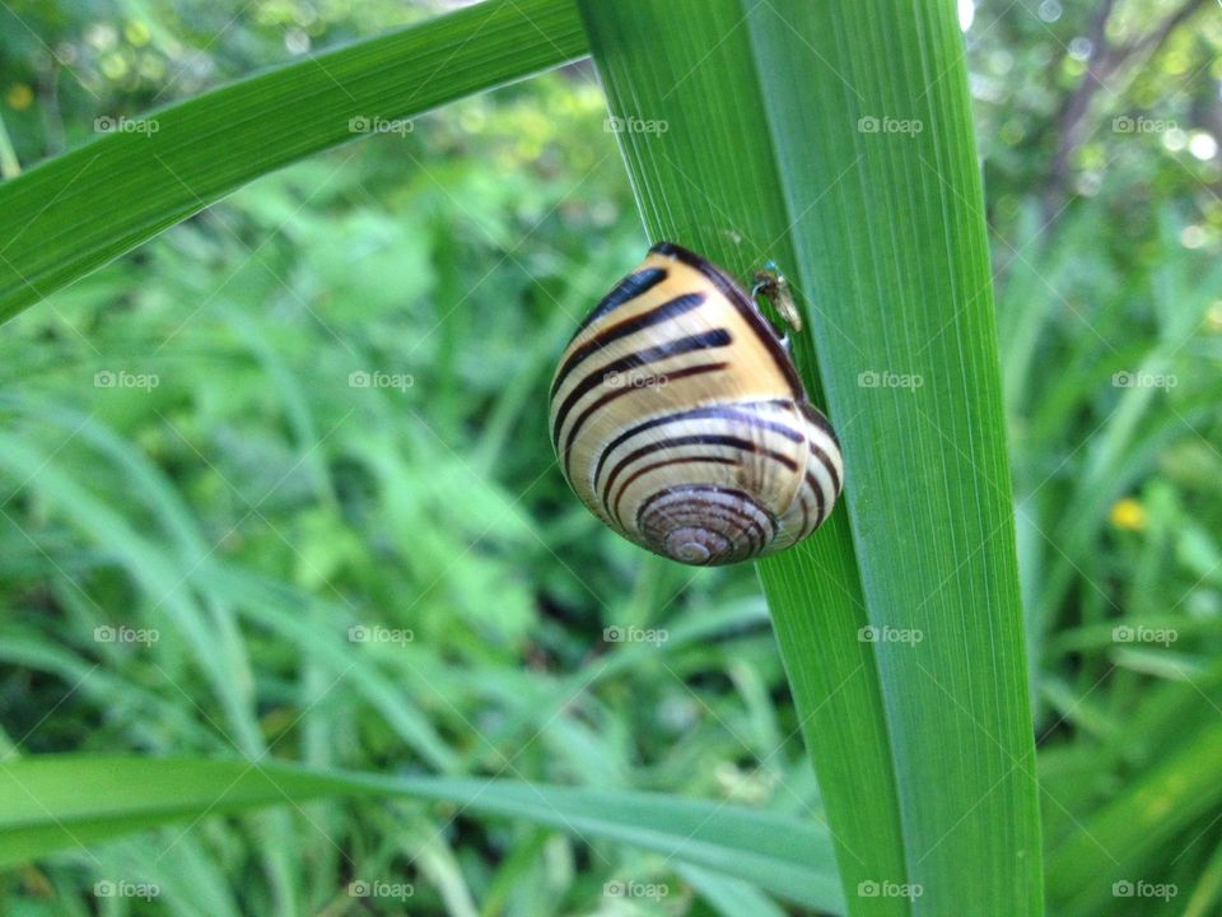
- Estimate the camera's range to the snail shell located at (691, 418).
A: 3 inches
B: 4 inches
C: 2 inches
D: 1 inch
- A
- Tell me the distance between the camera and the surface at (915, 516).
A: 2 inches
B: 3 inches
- B
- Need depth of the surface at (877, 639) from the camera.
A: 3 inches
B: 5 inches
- A
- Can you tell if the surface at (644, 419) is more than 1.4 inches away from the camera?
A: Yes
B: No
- A
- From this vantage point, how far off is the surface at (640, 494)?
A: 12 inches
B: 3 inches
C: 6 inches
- B
